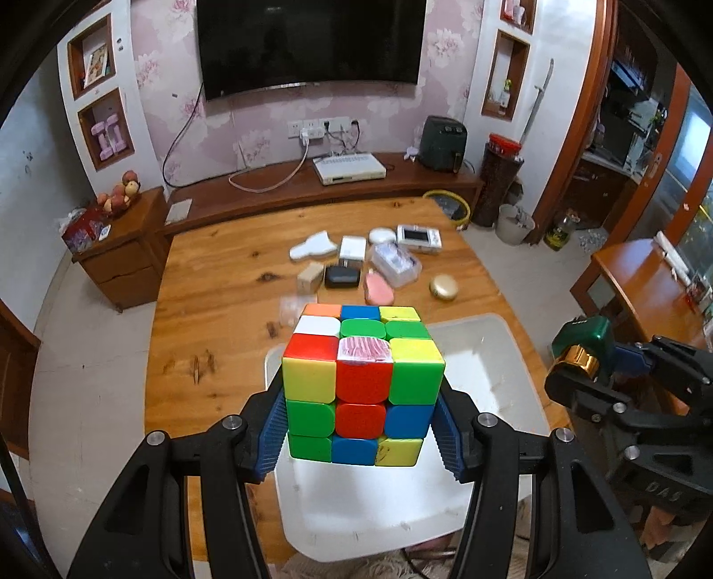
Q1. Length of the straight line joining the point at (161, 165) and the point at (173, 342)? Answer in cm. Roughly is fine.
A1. About 127 centimetres.

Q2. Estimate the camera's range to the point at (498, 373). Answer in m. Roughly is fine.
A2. Approximately 0.34 metres.

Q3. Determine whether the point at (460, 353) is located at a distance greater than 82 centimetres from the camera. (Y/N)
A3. N.

